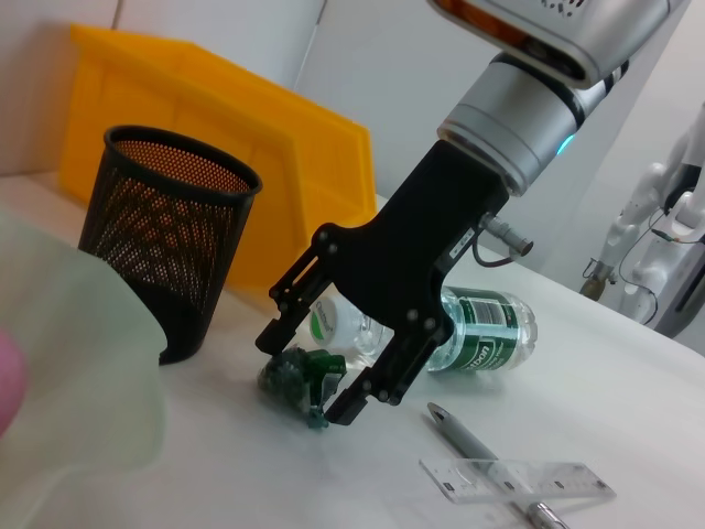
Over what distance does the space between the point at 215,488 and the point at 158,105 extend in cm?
26.8

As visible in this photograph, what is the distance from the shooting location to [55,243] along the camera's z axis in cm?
32.4

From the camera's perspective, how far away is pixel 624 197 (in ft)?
7.950

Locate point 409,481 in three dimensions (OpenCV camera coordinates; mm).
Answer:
(34, 113, 355)

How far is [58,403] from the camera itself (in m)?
0.280

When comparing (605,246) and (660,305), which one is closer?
(660,305)

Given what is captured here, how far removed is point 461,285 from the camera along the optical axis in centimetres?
66.7

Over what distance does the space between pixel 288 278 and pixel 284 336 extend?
0.033m

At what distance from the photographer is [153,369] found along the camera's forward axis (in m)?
0.261

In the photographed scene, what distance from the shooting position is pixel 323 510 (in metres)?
0.310

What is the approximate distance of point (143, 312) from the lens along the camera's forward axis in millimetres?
299

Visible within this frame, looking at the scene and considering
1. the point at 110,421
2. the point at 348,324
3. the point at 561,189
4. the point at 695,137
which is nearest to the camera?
the point at 110,421

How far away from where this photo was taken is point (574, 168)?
0.813 meters

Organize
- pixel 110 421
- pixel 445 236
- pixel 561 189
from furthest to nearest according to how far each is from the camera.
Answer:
1. pixel 561 189
2. pixel 445 236
3. pixel 110 421

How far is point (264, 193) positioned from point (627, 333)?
0.480 metres

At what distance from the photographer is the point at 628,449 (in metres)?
0.486

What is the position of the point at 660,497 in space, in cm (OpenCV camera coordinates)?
(20.5, 15.0, 44.1)

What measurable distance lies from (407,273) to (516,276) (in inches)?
18.31

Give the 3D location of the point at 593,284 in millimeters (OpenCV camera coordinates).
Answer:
(842, 61, 2294)

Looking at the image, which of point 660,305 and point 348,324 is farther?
point 660,305

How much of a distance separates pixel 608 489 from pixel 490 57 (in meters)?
0.556

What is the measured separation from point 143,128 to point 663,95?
2.343 m

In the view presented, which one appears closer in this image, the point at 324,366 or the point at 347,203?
the point at 324,366
